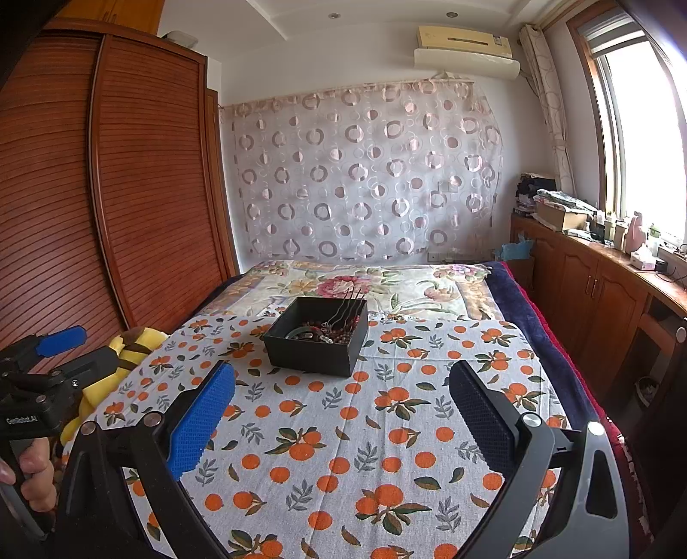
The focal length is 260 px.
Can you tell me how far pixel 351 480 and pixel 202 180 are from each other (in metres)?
1.441

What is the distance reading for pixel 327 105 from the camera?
175.6 centimetres

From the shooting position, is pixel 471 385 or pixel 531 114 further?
pixel 531 114

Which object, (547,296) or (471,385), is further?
(547,296)

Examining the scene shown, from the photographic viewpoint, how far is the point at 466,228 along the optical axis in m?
1.950

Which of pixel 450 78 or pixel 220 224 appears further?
pixel 450 78

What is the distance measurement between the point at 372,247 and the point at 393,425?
2.004 m

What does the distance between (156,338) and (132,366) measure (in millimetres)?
114

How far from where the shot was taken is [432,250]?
2.110 metres

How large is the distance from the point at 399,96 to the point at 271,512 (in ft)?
7.586

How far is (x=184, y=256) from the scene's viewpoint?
3.569ft

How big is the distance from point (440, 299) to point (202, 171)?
1.344 m

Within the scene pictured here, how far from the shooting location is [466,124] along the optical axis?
5.294 ft

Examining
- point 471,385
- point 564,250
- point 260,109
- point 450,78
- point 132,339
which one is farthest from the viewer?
point 260,109

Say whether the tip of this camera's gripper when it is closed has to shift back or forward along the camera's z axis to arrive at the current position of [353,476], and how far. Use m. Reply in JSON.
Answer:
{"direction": "forward", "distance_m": 0.083}

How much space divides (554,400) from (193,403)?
37.9 centimetres

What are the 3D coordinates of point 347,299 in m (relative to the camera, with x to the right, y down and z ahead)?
(0.008, 0.016, 0.442)

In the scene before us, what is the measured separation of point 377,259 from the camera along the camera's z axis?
2228 mm

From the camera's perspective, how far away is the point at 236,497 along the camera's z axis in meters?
0.185

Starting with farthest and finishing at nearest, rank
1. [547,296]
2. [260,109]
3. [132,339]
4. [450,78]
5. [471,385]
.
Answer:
[260,109] → [450,78] → [547,296] → [132,339] → [471,385]

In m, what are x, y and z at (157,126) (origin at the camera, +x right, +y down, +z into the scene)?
(-0.813, -0.721, 0.780)

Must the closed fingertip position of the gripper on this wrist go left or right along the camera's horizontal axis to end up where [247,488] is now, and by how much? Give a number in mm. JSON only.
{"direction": "left", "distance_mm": 96}

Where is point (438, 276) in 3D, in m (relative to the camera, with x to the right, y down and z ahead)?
(0.488, -0.068, 1.280)

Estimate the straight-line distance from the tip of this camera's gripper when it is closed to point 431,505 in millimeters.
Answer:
181

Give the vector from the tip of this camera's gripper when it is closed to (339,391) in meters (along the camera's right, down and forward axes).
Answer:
(-0.005, 0.095, 0.198)

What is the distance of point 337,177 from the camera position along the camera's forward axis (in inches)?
78.68

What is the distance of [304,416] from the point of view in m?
0.291
